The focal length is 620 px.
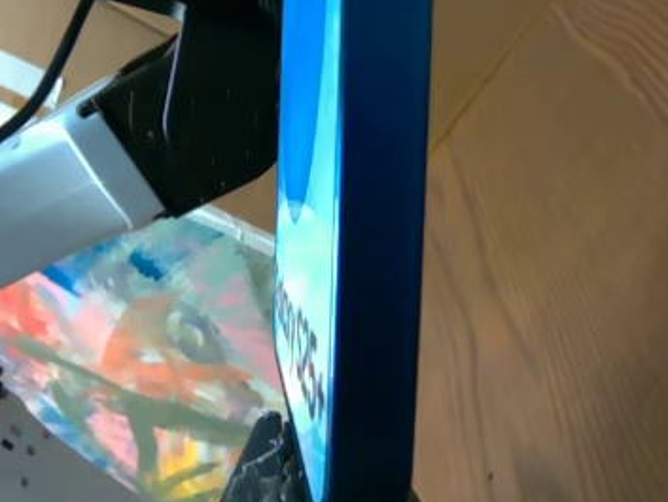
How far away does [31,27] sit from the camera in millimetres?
739

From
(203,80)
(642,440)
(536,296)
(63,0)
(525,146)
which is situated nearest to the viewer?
(203,80)

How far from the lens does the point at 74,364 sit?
1102 millimetres

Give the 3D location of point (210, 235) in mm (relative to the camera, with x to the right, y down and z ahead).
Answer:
(-193, -24, 948)

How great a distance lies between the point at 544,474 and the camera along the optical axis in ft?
1.363

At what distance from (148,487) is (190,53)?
1.269 metres

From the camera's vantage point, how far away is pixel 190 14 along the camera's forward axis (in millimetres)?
210

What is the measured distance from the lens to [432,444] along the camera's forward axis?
545 mm

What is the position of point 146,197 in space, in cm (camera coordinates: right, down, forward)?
(-7.3, -2.1, 23.4)

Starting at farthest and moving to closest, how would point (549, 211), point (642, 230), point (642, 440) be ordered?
point (549, 211)
point (642, 230)
point (642, 440)

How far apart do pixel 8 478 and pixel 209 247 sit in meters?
0.636

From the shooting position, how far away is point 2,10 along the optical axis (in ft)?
2.390

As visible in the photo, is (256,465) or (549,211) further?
(549,211)

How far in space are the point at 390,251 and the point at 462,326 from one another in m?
0.539

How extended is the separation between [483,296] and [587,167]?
14.4cm

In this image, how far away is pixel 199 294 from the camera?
1.011m

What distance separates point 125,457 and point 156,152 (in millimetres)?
1168

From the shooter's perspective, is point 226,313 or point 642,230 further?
point 226,313

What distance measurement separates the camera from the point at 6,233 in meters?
0.247

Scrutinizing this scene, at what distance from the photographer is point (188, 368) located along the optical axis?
3.607 ft

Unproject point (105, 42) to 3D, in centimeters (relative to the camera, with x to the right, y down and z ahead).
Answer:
(-26.9, -24.4, 69.6)

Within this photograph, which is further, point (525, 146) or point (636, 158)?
point (525, 146)

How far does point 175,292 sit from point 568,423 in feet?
2.386
